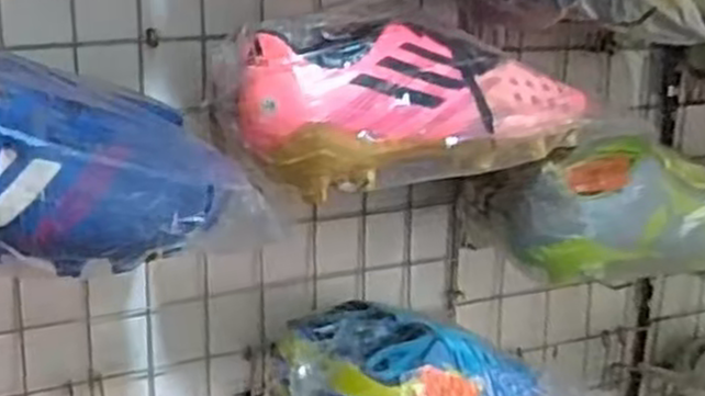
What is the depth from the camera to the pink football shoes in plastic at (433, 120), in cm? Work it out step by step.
Edge pixels: (242, 150), (573, 86)
Real size parallel to the image plane: about 21.9 cm
Size in the image = sqrt((573 - 242)^2 + (150 - 86)^2) = 337 px
Focal length: about 860 px
Depth = focal length * real size / size in the image = 860 * 21.9 / 337 = 55.9 cm
